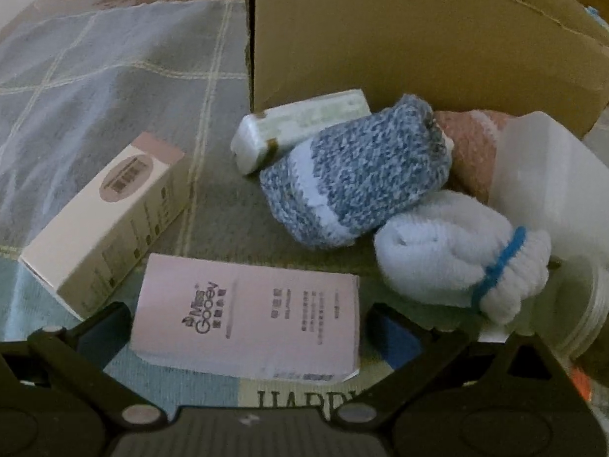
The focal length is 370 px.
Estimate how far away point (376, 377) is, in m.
0.133
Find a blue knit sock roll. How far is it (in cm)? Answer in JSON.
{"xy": [357, 179], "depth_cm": 12.0}
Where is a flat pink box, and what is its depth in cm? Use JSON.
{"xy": [249, 322], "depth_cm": 11.8}
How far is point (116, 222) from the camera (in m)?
0.130
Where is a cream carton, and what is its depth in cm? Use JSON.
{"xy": [111, 223], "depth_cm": 12.9}
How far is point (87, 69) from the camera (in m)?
0.255
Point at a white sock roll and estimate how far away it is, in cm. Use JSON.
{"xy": [460, 253], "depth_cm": 10.1}
